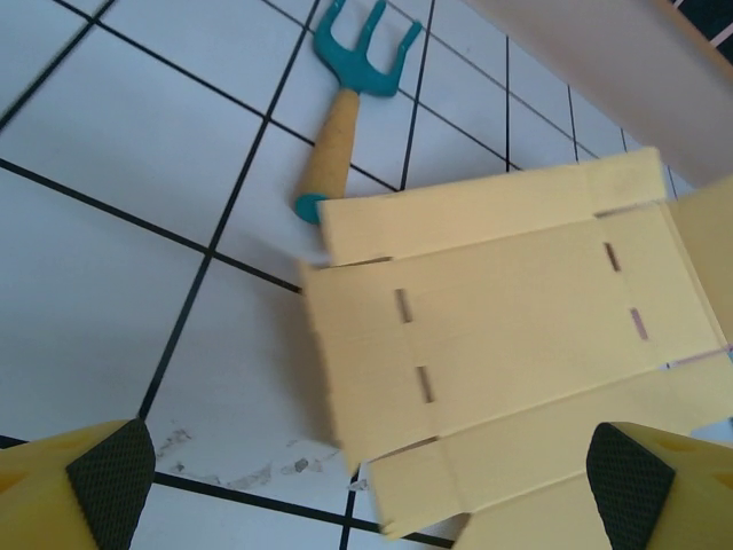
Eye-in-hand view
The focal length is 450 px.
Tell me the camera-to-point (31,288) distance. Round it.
18 cm

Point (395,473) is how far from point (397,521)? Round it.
2 cm

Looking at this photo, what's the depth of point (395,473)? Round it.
22 cm

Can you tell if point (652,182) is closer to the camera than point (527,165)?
yes

